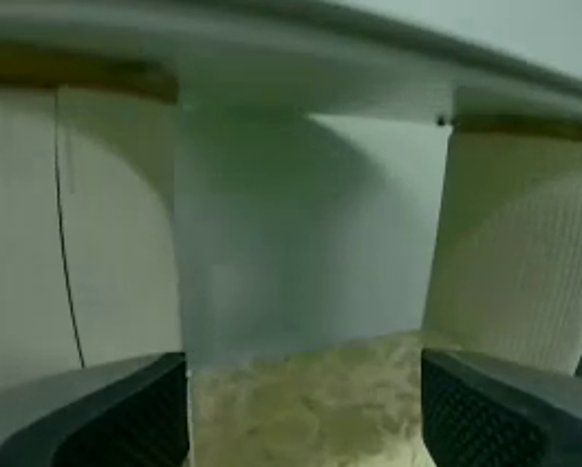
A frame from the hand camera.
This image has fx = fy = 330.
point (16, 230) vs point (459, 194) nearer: Point (16, 230)
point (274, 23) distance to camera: 14.5 centimetres
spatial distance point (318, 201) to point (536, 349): 50.9 centimetres
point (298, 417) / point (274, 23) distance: 31.7 centimetres
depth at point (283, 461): 25.8 centimetres
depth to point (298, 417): 29.8 centimetres
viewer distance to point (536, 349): 39.9 centimetres
